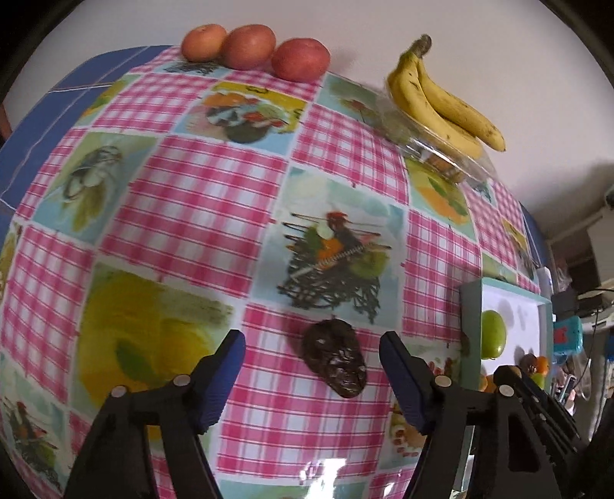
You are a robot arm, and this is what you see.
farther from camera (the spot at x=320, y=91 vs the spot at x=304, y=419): The spot at x=320, y=91.
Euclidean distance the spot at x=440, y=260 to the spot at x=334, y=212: 0.121 meters.
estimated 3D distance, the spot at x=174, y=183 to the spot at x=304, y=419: 0.200 meters.
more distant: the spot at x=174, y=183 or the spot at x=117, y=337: The spot at x=174, y=183.
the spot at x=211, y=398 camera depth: 0.064 meters.
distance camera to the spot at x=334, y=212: 0.190 meters.
